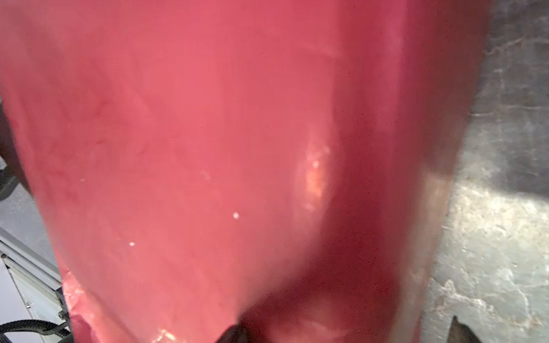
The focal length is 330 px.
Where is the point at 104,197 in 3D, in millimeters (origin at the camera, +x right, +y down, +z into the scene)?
(-47, 7, 110)

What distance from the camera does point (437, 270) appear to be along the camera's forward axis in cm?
13.7

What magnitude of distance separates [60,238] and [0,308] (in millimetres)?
699

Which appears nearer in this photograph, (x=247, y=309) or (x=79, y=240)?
(x=247, y=309)

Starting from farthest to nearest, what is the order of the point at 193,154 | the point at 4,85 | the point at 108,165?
1. the point at 4,85
2. the point at 108,165
3. the point at 193,154

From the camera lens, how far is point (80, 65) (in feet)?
0.284

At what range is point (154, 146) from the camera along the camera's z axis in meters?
0.084

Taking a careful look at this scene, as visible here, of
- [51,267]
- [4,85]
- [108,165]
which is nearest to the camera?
[108,165]

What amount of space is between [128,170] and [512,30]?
0.115 m

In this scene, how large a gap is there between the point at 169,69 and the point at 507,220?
0.389 ft

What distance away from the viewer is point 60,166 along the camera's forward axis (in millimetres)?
119

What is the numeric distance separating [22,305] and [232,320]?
0.781 meters

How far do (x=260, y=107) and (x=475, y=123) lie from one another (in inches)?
3.35

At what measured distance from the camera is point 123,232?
0.114m

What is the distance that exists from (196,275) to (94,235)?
4.7 centimetres

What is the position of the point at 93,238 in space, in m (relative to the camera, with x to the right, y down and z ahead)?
(-0.058, 0.020, 0.129)

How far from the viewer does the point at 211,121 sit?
6.9cm

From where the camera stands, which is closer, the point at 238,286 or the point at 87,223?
the point at 238,286

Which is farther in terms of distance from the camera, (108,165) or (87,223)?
(87,223)

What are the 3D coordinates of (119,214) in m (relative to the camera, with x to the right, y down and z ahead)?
(-0.043, 0.011, 0.111)

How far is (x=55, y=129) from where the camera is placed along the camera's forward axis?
108 mm

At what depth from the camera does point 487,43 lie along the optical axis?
9.3 cm

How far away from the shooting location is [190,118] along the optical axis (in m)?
0.072
